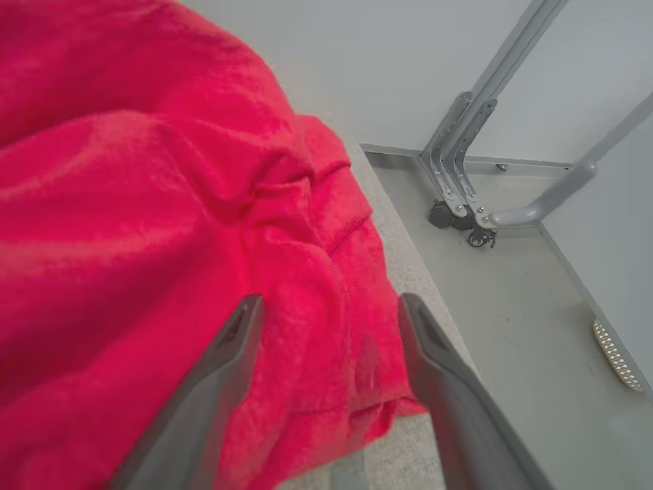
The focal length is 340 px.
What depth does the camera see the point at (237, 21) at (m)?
It's roughly 0.530 meters from the lens.
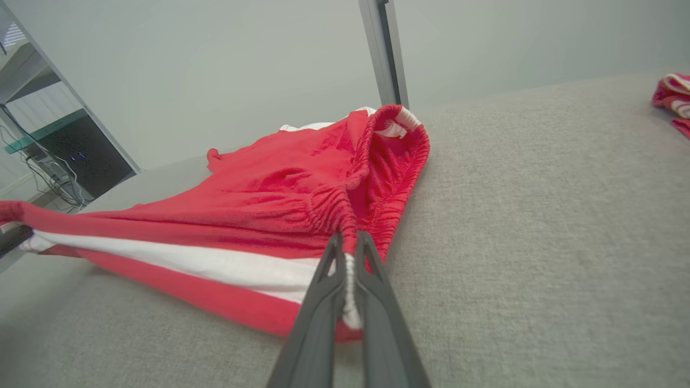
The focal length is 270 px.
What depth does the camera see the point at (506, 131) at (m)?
It's roughly 0.233 meters from the lens.
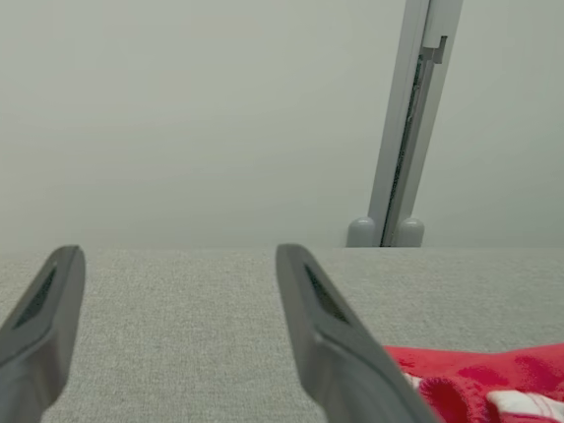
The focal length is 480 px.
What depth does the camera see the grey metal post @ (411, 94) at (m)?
It's roughly 0.734 meters from the lens.
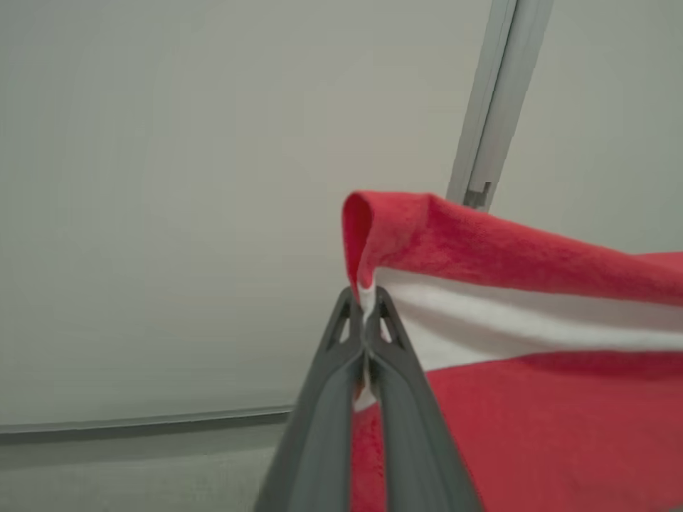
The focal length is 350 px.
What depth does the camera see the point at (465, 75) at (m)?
It's roughly 0.426 meters from the lens.
